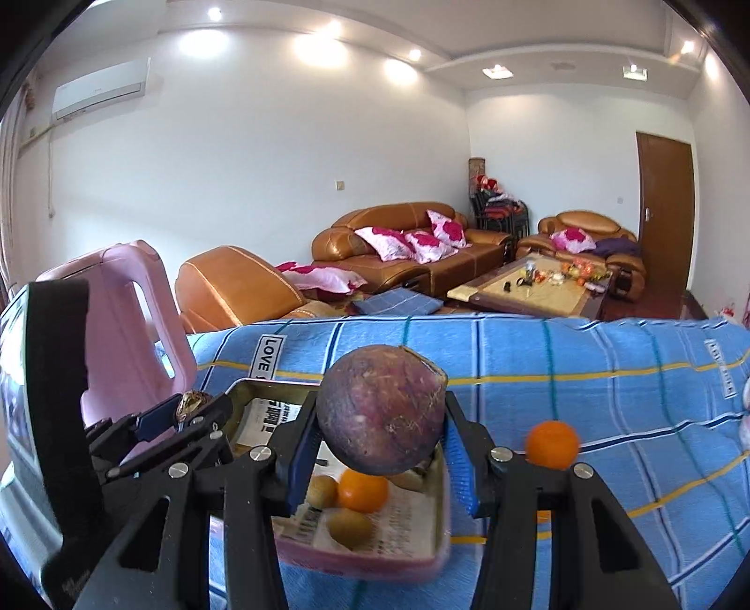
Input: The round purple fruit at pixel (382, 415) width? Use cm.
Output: 4.7
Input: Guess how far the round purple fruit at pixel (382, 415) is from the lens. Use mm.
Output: 91
